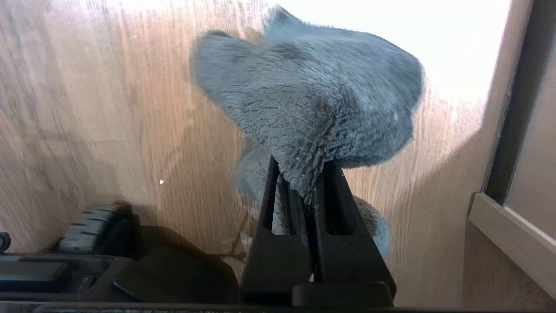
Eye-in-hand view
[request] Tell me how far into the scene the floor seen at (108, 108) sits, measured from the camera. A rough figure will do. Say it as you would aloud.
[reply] four hundred seventy-three millimetres
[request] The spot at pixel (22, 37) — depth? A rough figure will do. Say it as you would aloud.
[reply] four hundred thirty-eight millimetres
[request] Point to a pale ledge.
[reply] (508, 235)
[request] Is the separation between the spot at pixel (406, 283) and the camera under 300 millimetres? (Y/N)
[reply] N
